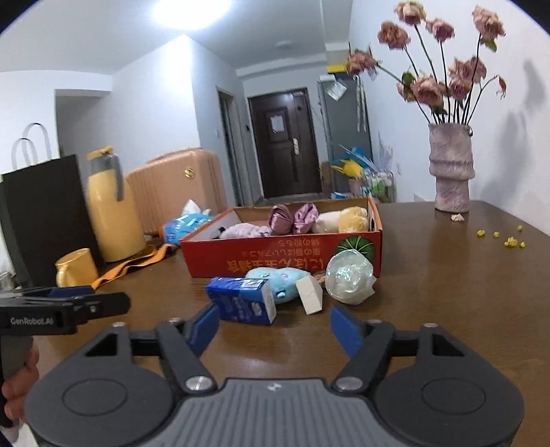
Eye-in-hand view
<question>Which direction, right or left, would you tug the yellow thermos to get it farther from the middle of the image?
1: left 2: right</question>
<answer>1</answer>
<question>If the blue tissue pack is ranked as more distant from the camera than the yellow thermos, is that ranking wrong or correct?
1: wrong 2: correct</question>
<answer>1</answer>
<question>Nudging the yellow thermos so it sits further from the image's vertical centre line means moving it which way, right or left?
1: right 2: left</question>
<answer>2</answer>
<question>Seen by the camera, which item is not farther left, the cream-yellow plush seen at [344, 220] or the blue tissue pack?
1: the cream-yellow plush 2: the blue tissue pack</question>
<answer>1</answer>
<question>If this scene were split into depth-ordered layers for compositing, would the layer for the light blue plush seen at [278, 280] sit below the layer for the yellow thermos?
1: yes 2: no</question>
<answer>2</answer>
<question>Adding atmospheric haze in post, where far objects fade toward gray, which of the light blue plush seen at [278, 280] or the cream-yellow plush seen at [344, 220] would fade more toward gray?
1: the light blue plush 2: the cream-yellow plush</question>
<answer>2</answer>
